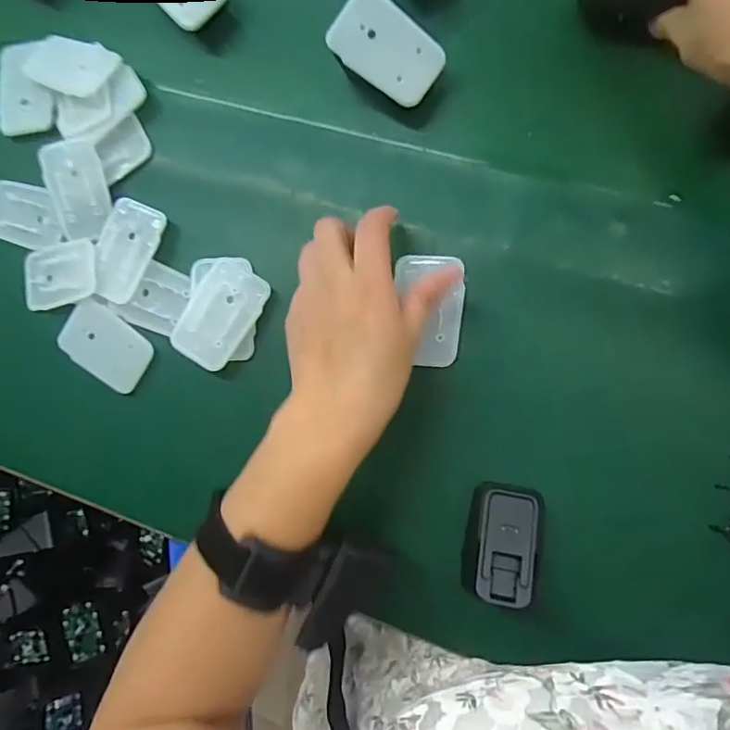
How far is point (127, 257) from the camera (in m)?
0.374
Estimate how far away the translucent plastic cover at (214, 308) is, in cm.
35.8
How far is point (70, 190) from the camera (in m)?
0.371
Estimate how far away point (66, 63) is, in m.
0.378
